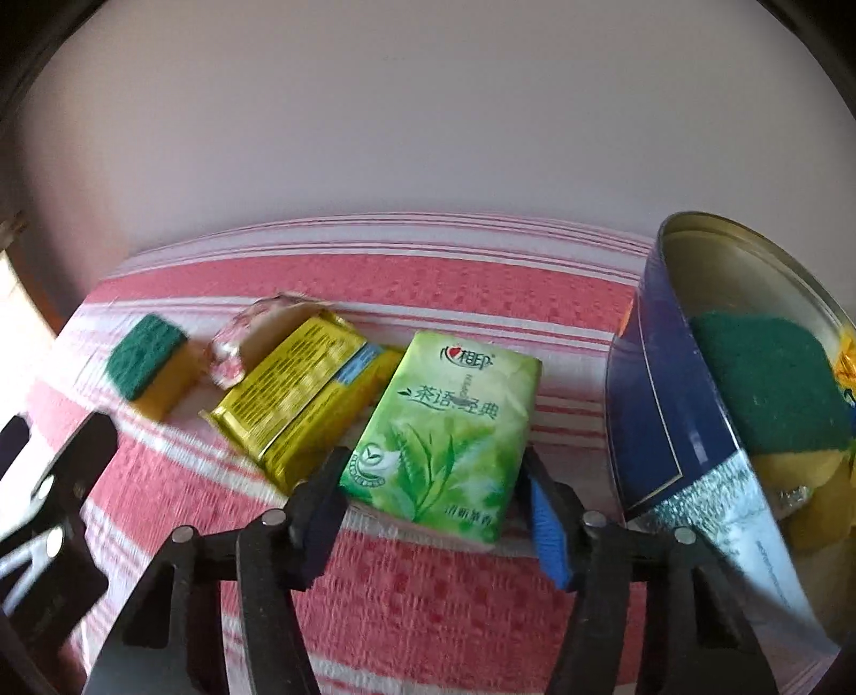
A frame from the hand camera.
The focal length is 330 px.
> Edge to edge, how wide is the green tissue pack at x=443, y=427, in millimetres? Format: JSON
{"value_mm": 52}
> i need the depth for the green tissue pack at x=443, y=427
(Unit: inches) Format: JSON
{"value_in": 4.2}
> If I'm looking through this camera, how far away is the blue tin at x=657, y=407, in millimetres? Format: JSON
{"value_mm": 96}
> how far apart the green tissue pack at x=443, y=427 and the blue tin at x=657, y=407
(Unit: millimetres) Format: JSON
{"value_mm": 77}
